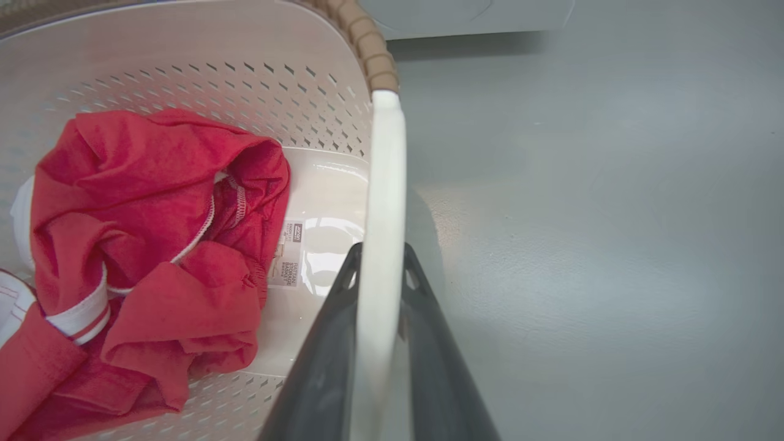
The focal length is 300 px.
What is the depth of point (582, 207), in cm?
21.8
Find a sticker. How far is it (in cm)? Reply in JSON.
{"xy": [284, 270], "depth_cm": 23.8}
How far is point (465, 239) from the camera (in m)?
0.23
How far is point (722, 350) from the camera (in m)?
0.19
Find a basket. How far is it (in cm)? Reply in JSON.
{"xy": [276, 66], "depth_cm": 17.7}
